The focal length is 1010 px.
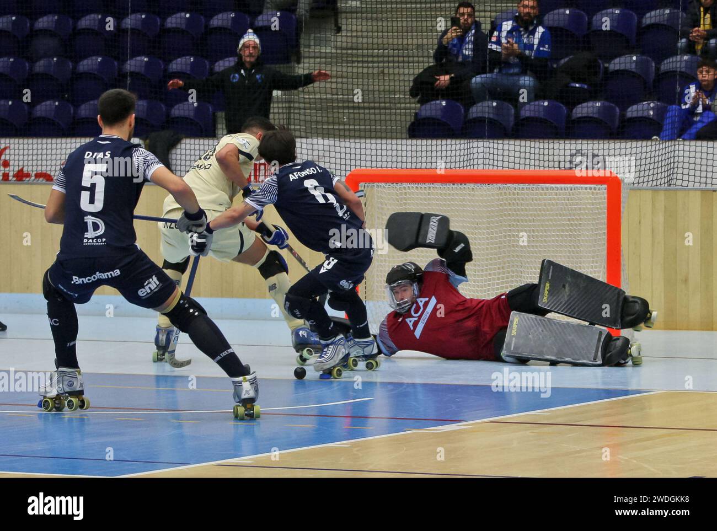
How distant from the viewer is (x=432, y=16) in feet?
38.3

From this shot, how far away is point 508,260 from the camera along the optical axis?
9.08m

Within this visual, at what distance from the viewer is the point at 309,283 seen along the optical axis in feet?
20.9

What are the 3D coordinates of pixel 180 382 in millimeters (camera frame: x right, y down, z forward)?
(-1125, 743, 6414)

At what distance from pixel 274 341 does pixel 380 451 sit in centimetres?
438

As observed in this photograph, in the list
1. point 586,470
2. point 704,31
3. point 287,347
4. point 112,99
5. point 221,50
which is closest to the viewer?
point 586,470

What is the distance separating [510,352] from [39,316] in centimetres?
559

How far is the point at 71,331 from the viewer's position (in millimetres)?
5266

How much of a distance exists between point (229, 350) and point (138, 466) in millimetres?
1086

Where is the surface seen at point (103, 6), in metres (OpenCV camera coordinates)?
(-3.21, -3.26, 12.77)

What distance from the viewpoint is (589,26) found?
423 inches

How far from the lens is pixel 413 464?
399 centimetres

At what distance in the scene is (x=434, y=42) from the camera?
37.5 feet

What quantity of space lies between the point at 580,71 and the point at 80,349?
569 cm

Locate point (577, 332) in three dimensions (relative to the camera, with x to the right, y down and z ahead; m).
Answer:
(1.51, 0.46, 7.00)

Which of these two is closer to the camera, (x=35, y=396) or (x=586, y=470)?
(x=586, y=470)

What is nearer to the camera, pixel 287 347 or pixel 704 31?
pixel 287 347

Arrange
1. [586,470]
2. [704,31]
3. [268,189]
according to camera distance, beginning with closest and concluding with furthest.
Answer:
[586,470]
[268,189]
[704,31]

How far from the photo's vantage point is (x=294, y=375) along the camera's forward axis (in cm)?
662

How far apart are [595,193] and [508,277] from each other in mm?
1042

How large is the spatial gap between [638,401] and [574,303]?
1517 millimetres

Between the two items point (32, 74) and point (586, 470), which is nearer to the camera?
point (586, 470)

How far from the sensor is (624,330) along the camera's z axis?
25.2 feet
